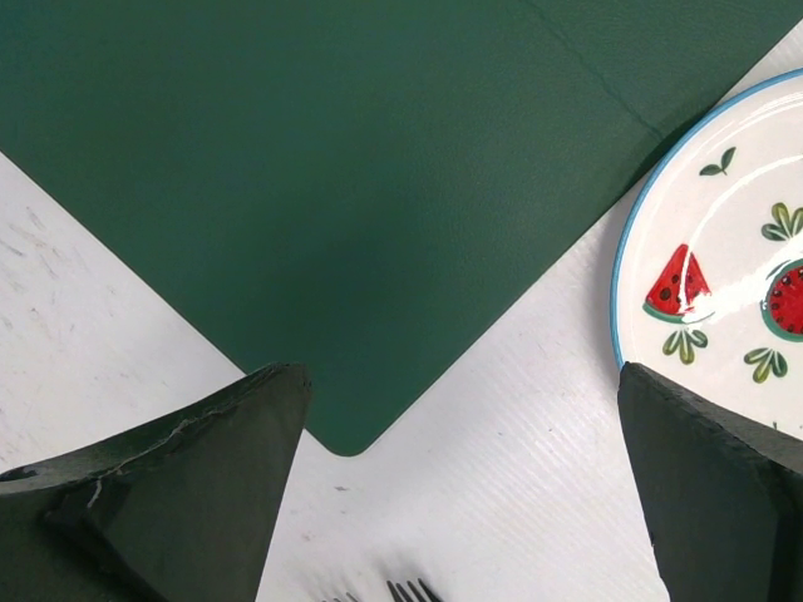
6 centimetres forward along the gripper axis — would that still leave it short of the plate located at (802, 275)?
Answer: yes
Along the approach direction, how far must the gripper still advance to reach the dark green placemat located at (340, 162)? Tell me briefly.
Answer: Approximately 13.7 centimetres.
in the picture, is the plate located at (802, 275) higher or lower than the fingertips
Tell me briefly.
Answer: In the picture, the plate located at (802, 275) appears higher than the fingertips.
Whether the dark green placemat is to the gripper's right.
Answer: no
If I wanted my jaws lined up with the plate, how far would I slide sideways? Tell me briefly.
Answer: It's 16.4 centimetres to the right.
